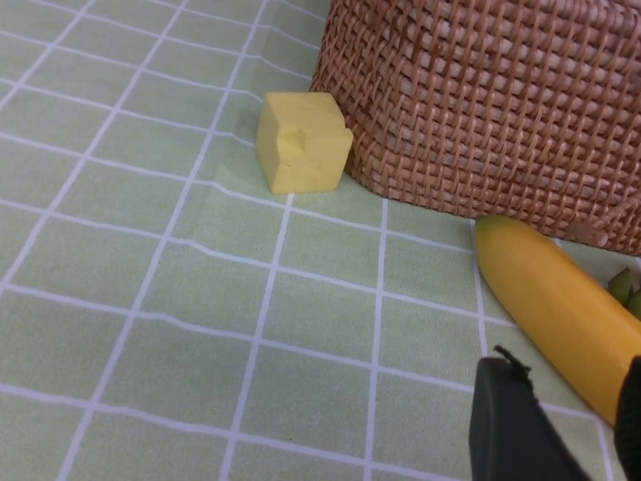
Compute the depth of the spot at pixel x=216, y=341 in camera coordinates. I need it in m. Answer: 0.224 m from the camera.
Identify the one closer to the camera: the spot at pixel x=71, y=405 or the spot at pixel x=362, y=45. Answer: The spot at pixel x=71, y=405 sits closer.
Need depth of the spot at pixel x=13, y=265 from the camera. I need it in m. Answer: The spot at pixel x=13, y=265 sits about 0.226 m away.
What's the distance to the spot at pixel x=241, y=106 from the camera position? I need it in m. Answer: Close to 0.328 m.
